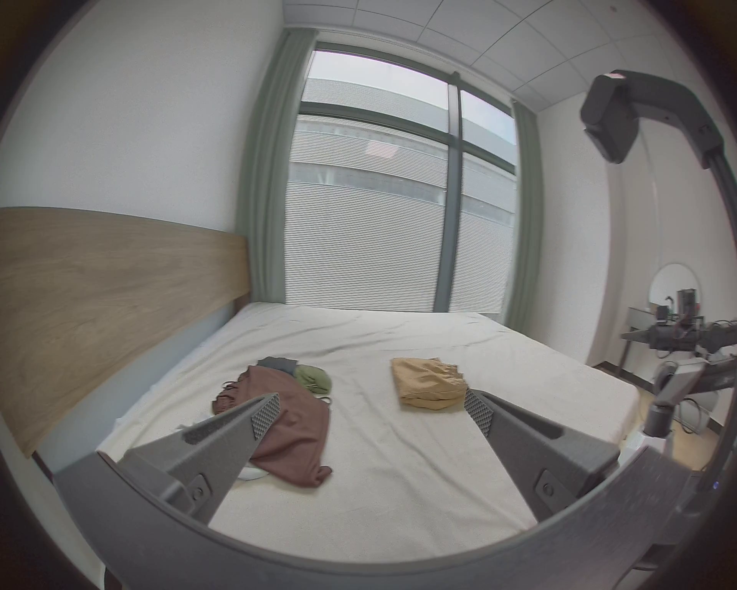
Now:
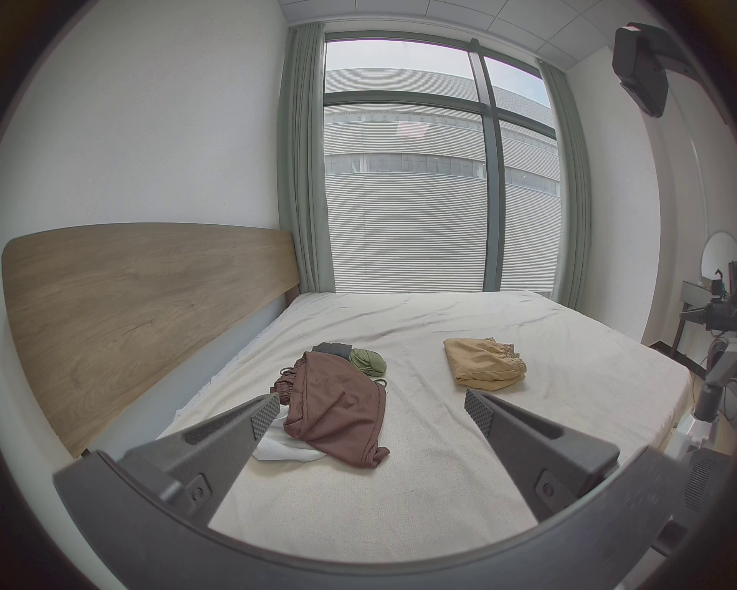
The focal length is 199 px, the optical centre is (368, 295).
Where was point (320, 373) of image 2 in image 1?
[263, 388]
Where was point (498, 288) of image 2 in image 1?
[447, 309]
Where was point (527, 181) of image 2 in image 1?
[483, 211]
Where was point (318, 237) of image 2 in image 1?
[274, 245]
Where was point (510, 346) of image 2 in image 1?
[454, 366]
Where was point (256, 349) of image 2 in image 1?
[198, 359]
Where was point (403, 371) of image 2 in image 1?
[348, 389]
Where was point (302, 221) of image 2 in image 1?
[259, 226]
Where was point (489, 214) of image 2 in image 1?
[444, 239]
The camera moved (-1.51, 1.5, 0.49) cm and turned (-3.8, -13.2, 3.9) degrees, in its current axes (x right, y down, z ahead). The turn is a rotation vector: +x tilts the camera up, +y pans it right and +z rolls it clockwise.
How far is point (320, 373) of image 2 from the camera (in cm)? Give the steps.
In image 1: (263, 388)
Lens distortion: too large to triangulate
Depth: about 47.2 cm
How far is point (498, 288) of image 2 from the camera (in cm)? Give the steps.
In image 1: (447, 309)
Lens distortion: too large to triangulate
Depth: about 152.8 cm
